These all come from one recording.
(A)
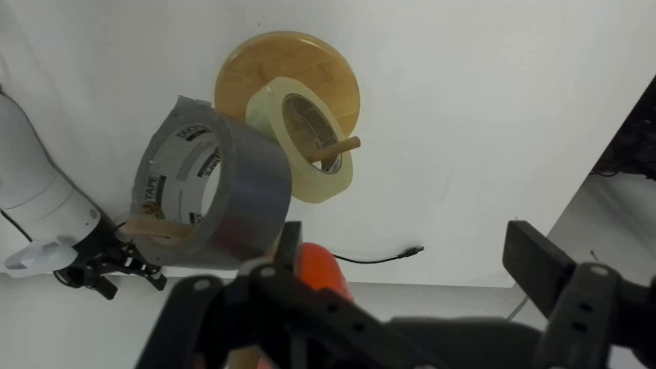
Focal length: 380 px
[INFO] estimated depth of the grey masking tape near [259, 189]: 8.7 inches.
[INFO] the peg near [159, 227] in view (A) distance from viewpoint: 9.1 inches.
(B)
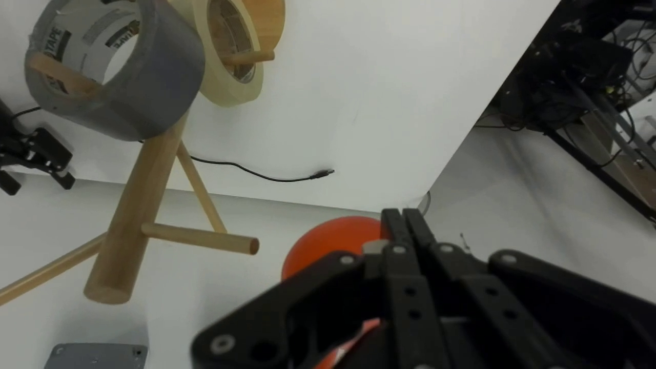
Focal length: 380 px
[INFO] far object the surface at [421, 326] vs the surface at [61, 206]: The surface at [61, 206].
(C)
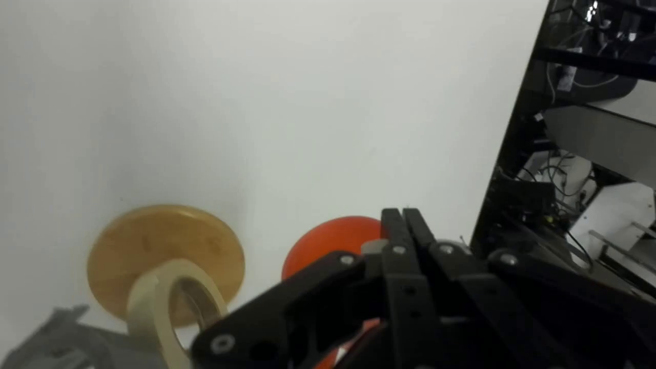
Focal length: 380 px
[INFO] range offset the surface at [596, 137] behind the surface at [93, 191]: 26.6 inches.
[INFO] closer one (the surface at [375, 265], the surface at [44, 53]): The surface at [375, 265].
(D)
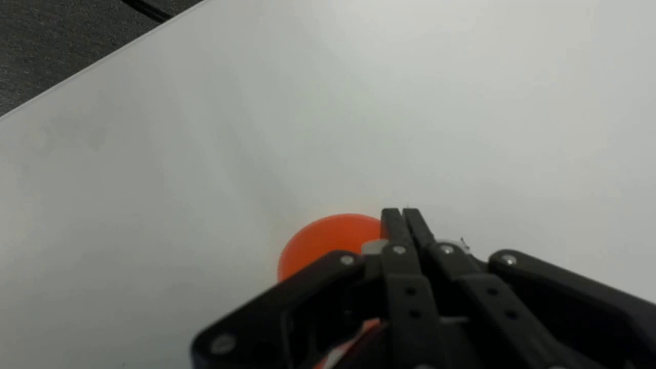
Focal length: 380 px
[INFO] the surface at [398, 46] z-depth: 7.8 inches.
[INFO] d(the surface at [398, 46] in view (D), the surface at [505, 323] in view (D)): 6.0 inches.
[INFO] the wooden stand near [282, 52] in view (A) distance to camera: 14.9 inches.
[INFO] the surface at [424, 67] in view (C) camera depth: 15.6 inches.
